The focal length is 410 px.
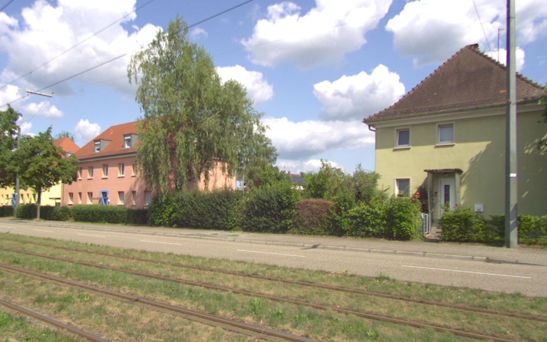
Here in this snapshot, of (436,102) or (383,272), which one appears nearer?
(383,272)

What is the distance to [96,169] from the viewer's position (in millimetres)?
42796

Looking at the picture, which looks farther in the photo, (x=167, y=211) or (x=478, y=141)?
(x=167, y=211)

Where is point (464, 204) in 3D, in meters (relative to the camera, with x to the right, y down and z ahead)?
(9.86, 1.76, 22.32)

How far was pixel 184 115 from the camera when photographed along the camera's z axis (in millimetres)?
27647

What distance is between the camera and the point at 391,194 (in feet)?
79.9

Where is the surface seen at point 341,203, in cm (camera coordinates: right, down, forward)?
(401, 189, 2490)

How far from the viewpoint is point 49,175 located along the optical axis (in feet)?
122

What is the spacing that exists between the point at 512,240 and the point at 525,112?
736cm

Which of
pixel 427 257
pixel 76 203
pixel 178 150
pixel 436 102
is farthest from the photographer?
pixel 76 203

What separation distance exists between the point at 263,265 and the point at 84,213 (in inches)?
1164

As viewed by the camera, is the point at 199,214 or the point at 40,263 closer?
the point at 40,263

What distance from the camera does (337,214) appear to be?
21786mm

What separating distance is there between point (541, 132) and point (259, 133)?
18832mm

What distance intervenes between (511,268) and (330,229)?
379 inches

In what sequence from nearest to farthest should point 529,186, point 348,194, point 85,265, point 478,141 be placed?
1. point 85,265
2. point 529,186
3. point 478,141
4. point 348,194

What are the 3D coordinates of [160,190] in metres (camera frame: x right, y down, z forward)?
(-8.45, 1.40, 29.42)

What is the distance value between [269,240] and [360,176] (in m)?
6.54

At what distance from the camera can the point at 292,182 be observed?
89.6 ft

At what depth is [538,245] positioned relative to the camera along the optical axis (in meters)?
17.3

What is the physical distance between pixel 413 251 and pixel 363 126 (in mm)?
9347

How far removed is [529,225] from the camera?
1737 centimetres

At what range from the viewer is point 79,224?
121ft
